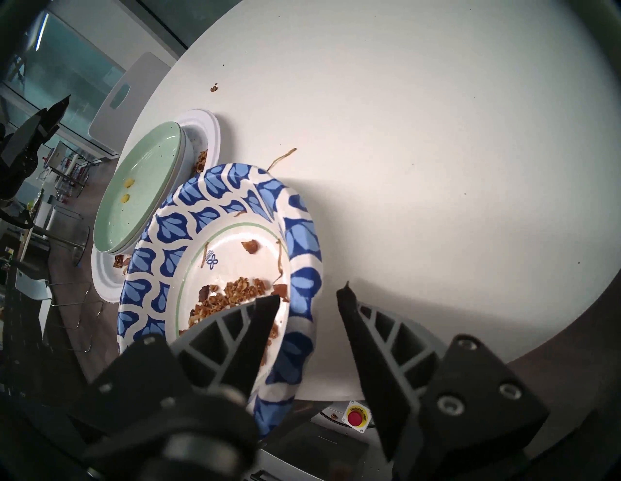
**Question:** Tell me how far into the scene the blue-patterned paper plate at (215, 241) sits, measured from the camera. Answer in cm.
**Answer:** 19.6 centimetres

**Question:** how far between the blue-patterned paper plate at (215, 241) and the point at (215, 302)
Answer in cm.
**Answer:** 5.3 centimetres

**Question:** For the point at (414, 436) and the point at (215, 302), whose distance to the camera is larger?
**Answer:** the point at (215, 302)

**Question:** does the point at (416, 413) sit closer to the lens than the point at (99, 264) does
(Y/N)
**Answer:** Y

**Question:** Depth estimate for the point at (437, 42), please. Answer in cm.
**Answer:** 16.9 centimetres

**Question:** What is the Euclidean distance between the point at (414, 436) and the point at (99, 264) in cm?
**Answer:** 37.1 centimetres

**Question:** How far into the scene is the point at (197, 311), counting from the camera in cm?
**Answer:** 17.6 centimetres

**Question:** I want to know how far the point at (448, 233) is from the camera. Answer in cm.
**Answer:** 12.1 centimetres

